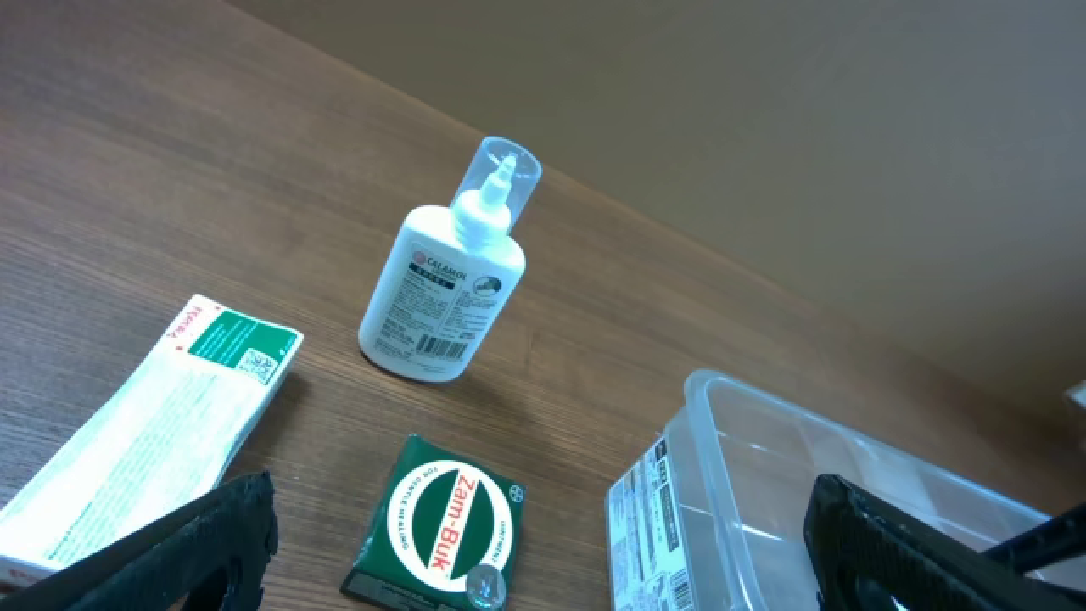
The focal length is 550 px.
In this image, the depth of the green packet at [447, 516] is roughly 23 cm.
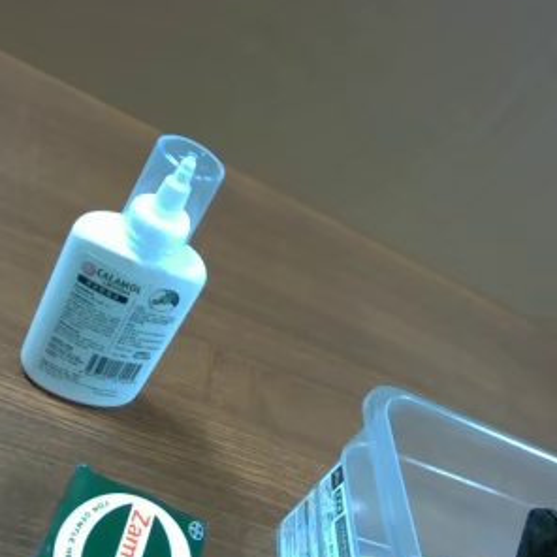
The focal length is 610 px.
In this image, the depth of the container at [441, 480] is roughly 30 cm.
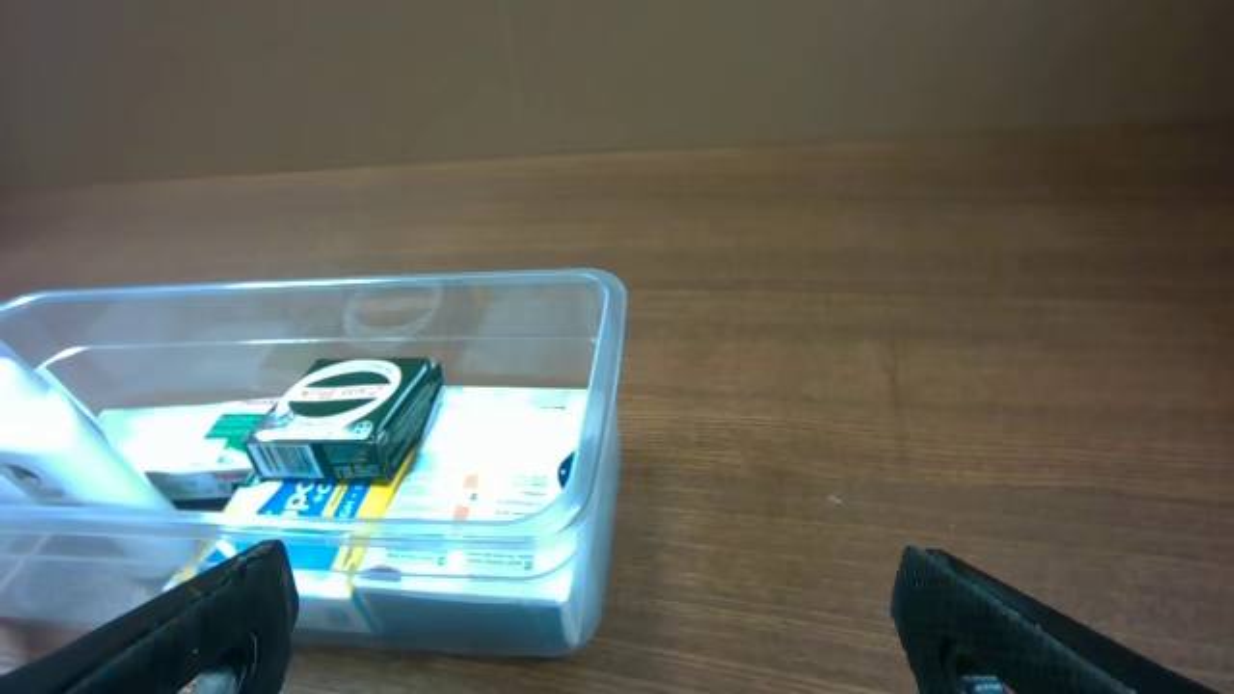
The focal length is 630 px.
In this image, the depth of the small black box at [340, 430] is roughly 26 cm.
